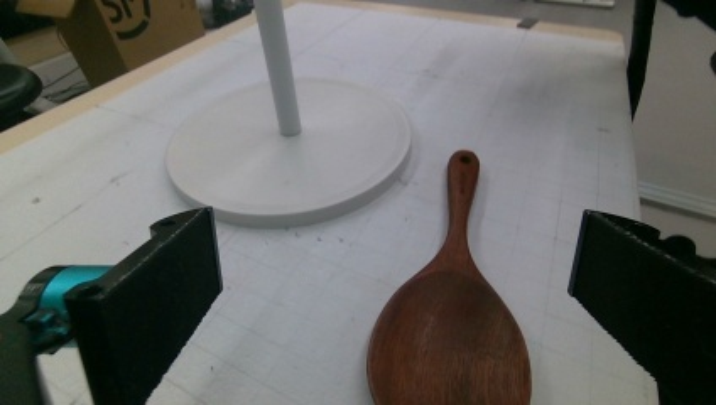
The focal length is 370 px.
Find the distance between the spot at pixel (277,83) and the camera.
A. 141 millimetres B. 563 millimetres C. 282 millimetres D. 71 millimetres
C.
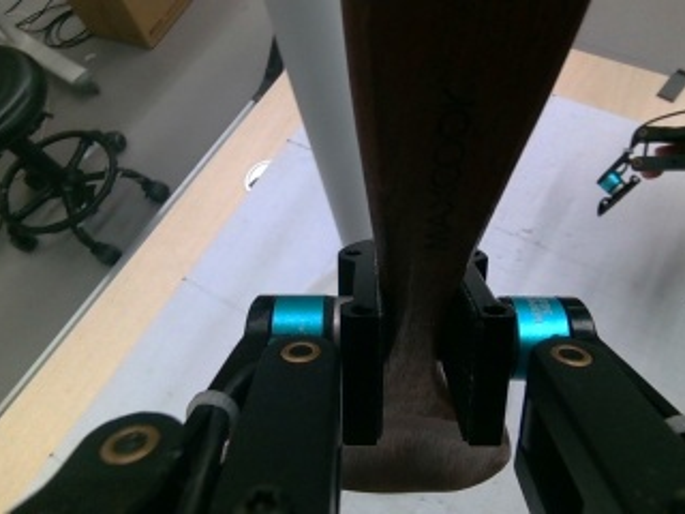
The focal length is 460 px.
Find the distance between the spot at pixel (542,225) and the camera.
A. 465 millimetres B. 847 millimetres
A.
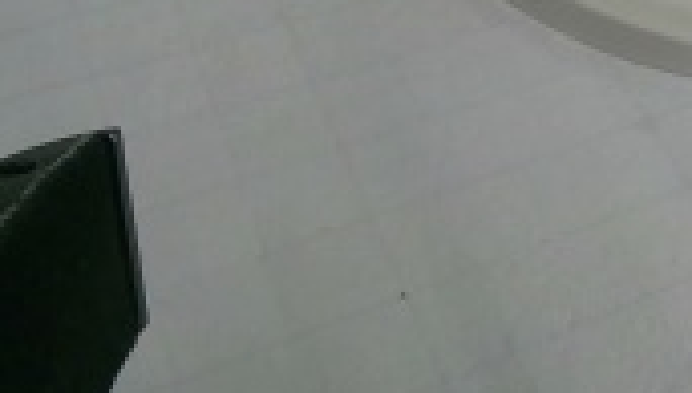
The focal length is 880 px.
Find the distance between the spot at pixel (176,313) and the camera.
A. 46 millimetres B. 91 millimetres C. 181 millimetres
C.
